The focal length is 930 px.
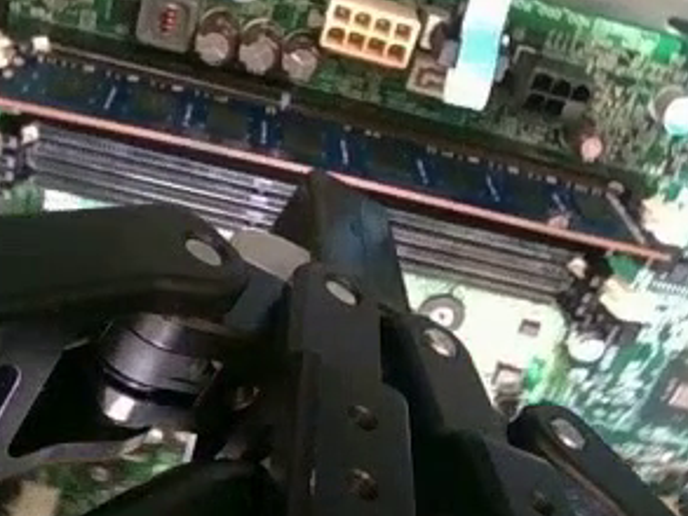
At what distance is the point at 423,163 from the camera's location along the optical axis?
7.47 inches

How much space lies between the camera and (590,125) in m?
0.208

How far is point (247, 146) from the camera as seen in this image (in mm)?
176

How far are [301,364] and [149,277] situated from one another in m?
0.019

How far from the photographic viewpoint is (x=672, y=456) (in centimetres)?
26.0

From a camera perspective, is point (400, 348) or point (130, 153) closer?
point (400, 348)

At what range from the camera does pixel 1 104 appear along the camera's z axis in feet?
0.560

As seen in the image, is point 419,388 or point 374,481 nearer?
point 374,481

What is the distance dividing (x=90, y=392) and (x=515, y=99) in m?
0.123

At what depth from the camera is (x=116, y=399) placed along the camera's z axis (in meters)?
0.106

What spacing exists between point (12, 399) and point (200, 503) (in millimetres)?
25

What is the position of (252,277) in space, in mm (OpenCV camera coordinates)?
(-12, 3, 121)

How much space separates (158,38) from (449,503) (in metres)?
0.126

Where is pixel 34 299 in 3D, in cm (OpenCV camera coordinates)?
(-3.0, 0.4, 8.7)

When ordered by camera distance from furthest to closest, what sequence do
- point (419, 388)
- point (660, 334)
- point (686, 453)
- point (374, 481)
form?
1. point (686, 453)
2. point (660, 334)
3. point (419, 388)
4. point (374, 481)

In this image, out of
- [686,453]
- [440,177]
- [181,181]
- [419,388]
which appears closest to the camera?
[419,388]

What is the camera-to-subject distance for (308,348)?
101mm

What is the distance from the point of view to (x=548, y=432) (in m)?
0.115

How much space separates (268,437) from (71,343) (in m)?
0.023

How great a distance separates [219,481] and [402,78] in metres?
0.131

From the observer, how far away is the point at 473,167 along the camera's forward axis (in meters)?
0.195

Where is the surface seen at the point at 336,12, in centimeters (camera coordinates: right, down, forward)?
(-0.2, -4.9, 18.5)

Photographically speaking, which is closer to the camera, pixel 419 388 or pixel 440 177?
pixel 419 388
